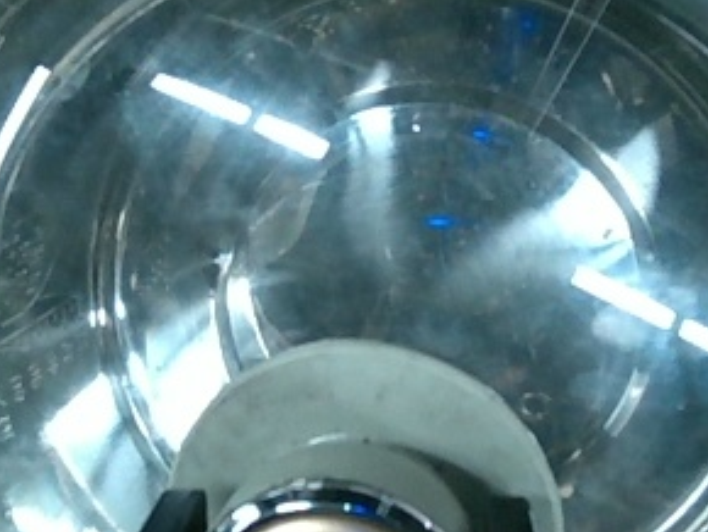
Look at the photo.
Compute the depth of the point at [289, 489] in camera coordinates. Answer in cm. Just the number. 14.2
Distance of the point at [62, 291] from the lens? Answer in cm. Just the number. 22.6
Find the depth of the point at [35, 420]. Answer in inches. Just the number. 9.0
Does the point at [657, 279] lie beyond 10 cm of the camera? yes
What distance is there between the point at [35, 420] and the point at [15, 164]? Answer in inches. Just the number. 2.5
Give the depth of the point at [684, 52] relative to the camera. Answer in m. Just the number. 0.189
